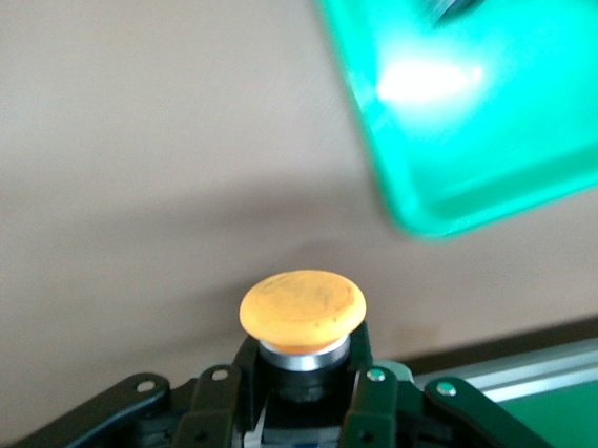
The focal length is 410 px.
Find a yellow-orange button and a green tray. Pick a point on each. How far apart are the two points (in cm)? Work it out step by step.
Yellow-orange button: at (302, 311), depth ≈ 12.9 cm
Green tray: at (531, 99), depth ≈ 25.3 cm
Gap in the image plane ≈ 16.4 cm
Depth gap = 25.3 − 12.9 = 12.4 cm
Total distance = √(gap in the image plane² + depth gap²) = √(16.4² + 12.4²) = 20.6 cm
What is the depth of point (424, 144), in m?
0.26
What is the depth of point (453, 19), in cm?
24.7
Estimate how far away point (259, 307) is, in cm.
13.2
